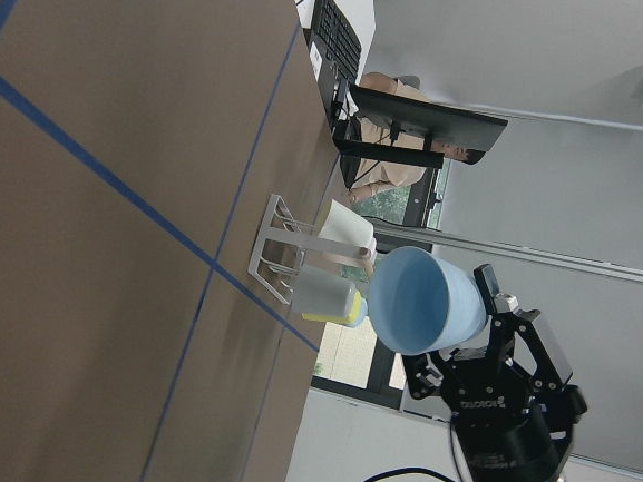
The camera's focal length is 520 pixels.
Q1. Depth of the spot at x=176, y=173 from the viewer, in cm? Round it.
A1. Approx. 54 cm

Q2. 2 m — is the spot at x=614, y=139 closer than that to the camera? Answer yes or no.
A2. No

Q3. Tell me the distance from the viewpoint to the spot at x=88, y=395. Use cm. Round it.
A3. Approx. 47 cm

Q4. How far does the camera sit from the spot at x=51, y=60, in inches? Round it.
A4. Approx. 14 in

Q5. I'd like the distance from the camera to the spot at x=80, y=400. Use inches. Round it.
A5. Approx. 18 in

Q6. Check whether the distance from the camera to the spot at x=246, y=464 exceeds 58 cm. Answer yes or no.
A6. Yes

